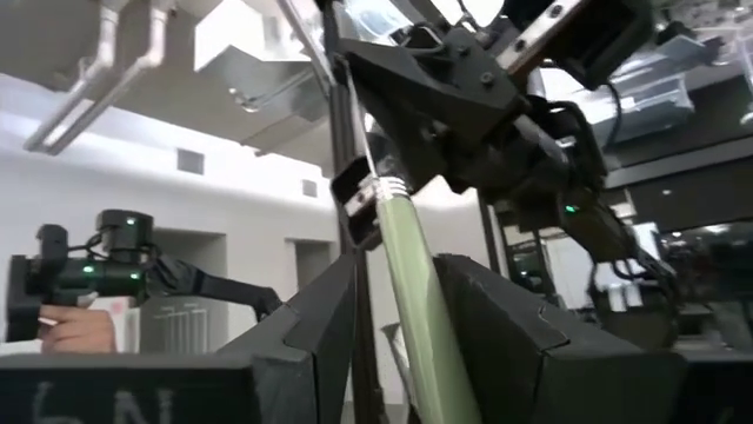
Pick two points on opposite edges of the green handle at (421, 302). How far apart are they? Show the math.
Real size ~ 1.2 cm
Opposite edges: (397, 310), (442, 296)
Apparent size = sqrt((442 - 397)**2 + (310 - 296)**2) = 47 px
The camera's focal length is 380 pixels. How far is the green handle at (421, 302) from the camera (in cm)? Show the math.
Distance from the camera = focal length * real size / apparent size = 380 * 1.2 / 47 = 9.7 cm
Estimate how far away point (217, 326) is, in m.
3.687
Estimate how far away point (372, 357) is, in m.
0.571
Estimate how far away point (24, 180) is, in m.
2.810
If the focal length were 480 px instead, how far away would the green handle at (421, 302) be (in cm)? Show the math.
Distance from the camera = focal length * real size / apparent size = 480 * 1.2 / 47 = 12.3 cm
